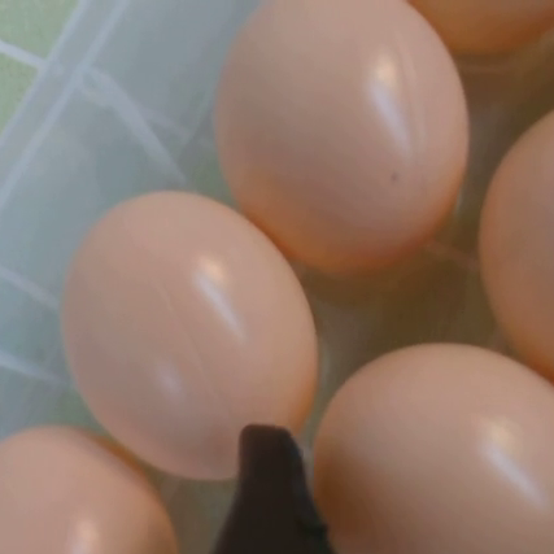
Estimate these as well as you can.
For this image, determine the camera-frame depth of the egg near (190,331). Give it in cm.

11.6

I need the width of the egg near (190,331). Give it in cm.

3.9

